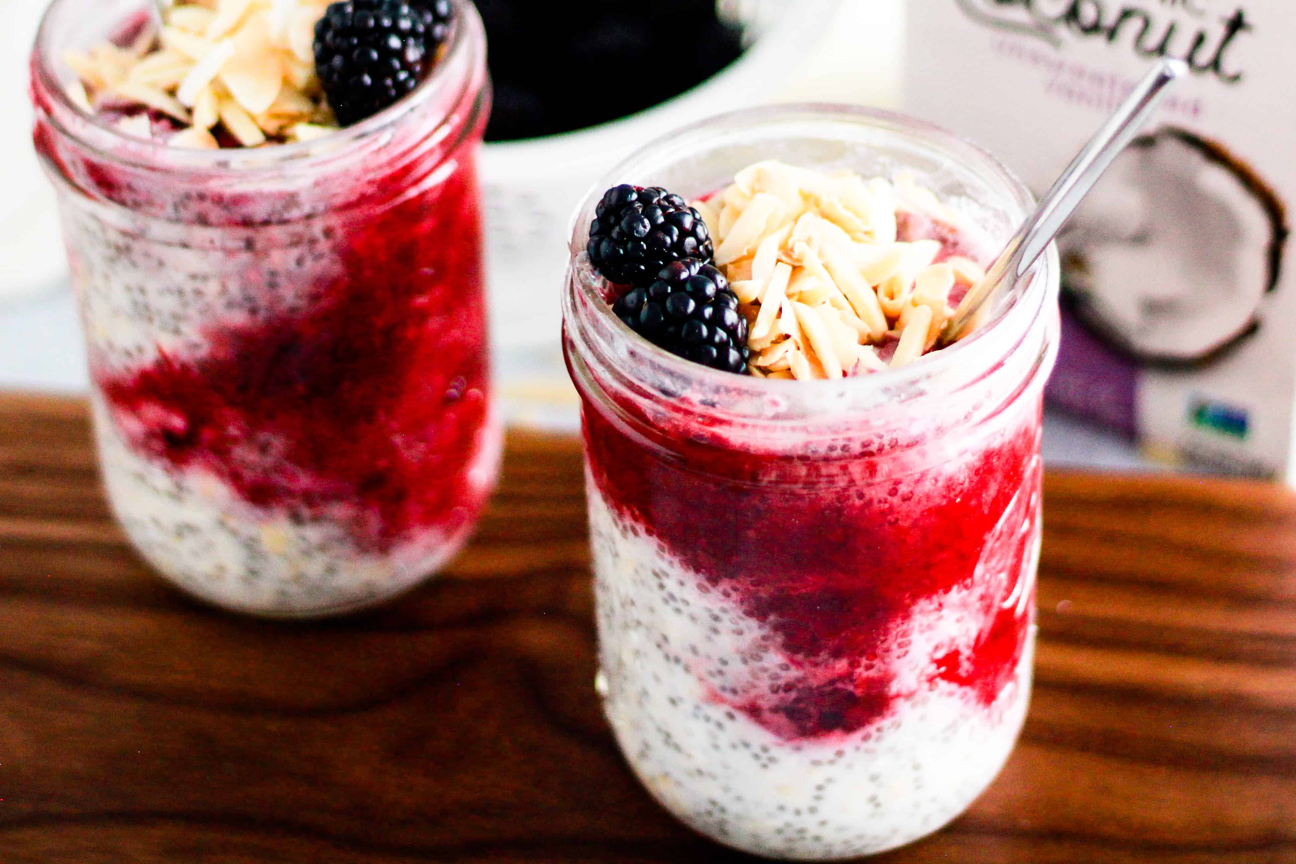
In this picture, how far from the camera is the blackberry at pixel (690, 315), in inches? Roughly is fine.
approx. 13 inches
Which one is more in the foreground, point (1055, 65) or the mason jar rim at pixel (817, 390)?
the mason jar rim at pixel (817, 390)
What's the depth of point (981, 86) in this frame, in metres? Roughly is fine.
approx. 0.50 metres
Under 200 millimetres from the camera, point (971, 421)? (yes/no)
no
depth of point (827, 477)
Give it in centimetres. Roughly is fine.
approx. 35 centimetres
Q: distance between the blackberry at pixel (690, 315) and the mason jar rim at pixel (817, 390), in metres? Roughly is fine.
approx. 0.02 metres
